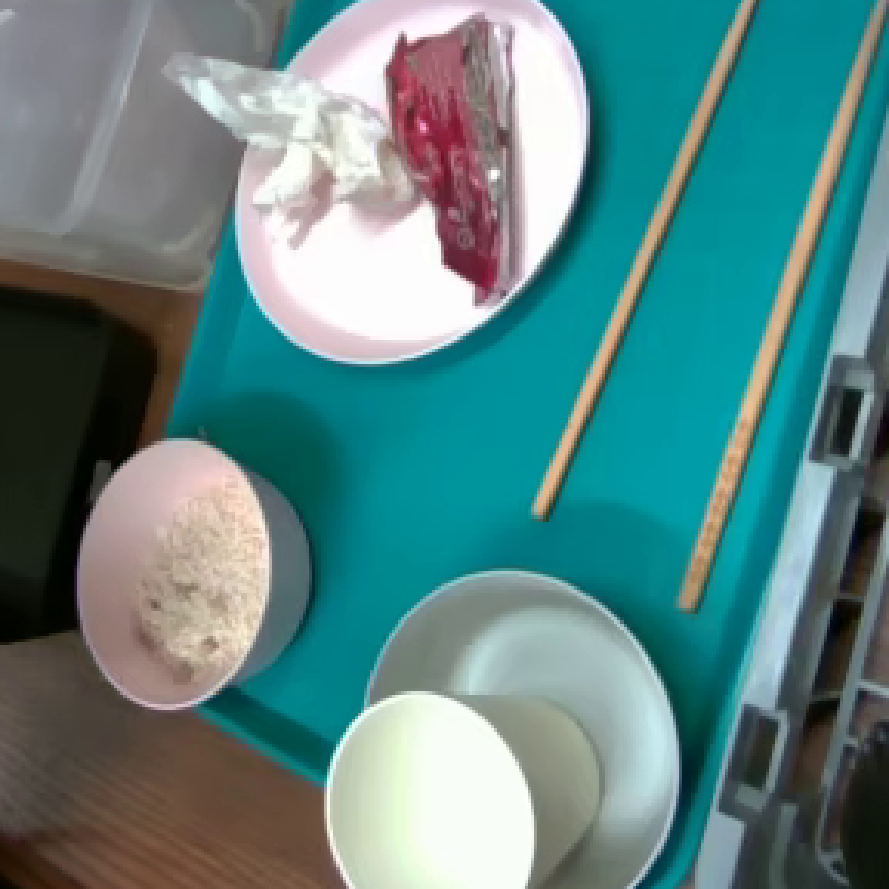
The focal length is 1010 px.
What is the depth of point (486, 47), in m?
0.44
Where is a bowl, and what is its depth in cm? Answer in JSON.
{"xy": [174, 470], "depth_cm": 48.0}
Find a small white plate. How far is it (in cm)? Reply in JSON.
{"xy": [359, 297], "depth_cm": 47.3}
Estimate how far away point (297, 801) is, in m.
0.45
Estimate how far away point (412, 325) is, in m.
0.45
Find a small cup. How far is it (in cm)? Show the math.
Location: (464, 797)
Opposite edges: (365, 711), (538, 883)
Size in the image = √((538 - 365)² + (883 - 711)²) = 244 px
Real size ≈ 7.4 cm
Distance = focal length × real size / size in the image = 1010 × 7.4 / 244 = 30.6 cm
